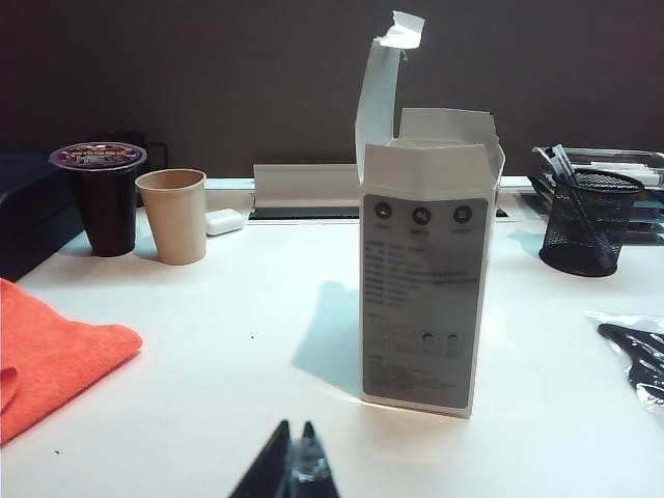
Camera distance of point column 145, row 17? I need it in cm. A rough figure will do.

The camera is 65 cm from point column 145, row 17.

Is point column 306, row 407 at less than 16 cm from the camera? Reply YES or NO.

NO

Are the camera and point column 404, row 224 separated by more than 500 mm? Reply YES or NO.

NO

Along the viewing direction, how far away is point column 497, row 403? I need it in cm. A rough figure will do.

It's 34 cm away.

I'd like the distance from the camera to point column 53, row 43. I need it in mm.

Point column 53, row 43 sits about 659 mm away.

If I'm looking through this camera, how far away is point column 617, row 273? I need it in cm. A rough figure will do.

Approximately 53 cm.

